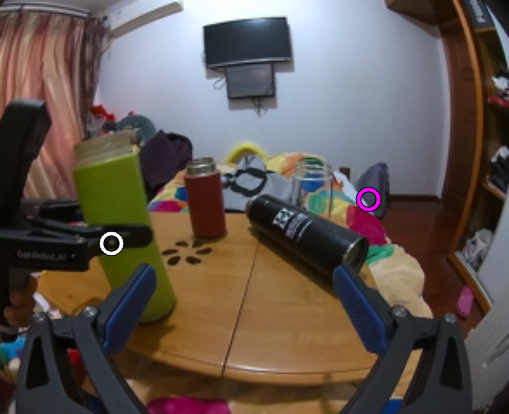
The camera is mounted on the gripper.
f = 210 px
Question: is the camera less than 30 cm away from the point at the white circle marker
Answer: yes

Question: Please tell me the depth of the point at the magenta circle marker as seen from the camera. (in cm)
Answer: approximately 161.9 cm

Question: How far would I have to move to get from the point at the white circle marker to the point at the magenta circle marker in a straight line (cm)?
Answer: approximately 184.6 cm

